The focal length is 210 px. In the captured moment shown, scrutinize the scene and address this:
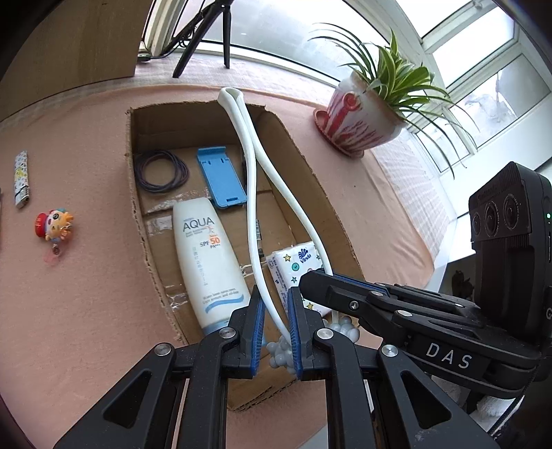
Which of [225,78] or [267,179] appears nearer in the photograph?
[267,179]

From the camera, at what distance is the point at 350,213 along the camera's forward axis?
0.335 metres

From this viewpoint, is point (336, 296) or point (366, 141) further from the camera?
point (366, 141)

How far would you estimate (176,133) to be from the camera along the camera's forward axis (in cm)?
19.4

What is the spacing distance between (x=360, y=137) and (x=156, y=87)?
1.223ft

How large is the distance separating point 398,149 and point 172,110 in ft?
2.814

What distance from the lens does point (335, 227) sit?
0.693 feet

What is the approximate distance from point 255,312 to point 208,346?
30 millimetres

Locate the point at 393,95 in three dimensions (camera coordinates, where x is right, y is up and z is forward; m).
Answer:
(0.209, 0.249, 0.276)

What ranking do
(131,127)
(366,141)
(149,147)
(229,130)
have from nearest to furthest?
(131,127) → (149,147) → (229,130) → (366,141)

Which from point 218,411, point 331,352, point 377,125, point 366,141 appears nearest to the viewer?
point 218,411

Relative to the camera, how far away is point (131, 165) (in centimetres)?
12.3

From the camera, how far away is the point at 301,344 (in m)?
0.074

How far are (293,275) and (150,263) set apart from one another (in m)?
0.122

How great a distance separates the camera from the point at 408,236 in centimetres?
43.3

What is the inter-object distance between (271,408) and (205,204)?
0.687 feet

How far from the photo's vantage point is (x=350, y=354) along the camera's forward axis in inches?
2.56

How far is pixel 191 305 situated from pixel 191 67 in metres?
0.434

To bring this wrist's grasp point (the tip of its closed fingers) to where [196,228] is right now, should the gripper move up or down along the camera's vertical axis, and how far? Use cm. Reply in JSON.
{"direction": "up", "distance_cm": 4.0}

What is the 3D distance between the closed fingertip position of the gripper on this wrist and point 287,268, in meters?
0.060

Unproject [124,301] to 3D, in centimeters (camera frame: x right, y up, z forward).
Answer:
(-12.9, -5.5, 13.9)

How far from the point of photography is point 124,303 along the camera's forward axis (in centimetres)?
13.8

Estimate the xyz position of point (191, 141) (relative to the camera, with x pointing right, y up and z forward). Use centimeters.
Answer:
(-10.0, 10.8, 21.6)

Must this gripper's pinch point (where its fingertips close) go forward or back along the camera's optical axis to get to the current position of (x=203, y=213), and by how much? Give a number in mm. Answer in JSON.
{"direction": "forward", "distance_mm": 48}

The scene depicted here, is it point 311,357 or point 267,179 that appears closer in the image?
point 311,357

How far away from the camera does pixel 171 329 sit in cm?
15.1

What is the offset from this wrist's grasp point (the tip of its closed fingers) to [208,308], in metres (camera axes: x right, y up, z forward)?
(-0.049, -0.018, 0.011)
